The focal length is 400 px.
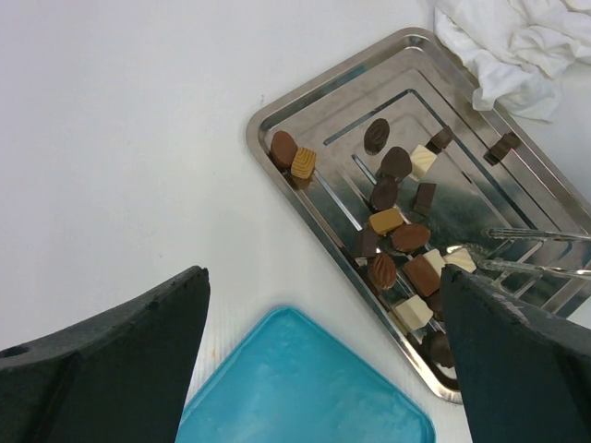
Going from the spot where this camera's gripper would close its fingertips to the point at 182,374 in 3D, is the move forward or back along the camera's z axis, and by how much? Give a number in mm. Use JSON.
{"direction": "back", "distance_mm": 26}

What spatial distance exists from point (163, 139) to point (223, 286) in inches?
6.42

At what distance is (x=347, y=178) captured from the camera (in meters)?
0.41

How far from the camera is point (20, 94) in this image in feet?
1.40

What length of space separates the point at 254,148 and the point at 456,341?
320mm

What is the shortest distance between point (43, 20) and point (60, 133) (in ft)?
0.46

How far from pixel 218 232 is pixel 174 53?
21.0cm

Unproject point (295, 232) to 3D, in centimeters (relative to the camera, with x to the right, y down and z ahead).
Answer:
(0.1, 1.0, 39.1)

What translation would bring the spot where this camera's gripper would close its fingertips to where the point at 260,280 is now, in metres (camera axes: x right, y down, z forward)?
(-0.042, 0.036, 0.228)

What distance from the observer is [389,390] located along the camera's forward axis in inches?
13.69

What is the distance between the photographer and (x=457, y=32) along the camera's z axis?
44.7 cm

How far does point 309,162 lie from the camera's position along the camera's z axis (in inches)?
15.27

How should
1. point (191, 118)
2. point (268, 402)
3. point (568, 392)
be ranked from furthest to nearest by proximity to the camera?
point (191, 118), point (268, 402), point (568, 392)

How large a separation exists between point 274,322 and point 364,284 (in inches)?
3.52

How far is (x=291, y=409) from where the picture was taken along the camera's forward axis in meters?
0.34

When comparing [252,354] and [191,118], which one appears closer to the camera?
[252,354]

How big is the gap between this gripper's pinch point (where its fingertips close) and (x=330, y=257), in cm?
23.7

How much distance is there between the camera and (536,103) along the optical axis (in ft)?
1.38

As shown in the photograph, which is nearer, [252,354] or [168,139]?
[252,354]

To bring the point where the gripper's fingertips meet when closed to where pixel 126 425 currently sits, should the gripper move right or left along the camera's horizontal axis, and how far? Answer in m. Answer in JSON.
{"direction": "left", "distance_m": 0.048}

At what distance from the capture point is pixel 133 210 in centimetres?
39.4

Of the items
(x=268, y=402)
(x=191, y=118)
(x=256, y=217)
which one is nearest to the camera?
(x=268, y=402)

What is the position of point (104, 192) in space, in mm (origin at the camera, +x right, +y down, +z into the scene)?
(-183, -28, 399)

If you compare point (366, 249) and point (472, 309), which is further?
point (366, 249)

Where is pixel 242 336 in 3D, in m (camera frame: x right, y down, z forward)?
(-0.047, 0.103, 0.362)

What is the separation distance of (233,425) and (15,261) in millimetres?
244

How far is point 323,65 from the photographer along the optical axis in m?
0.45
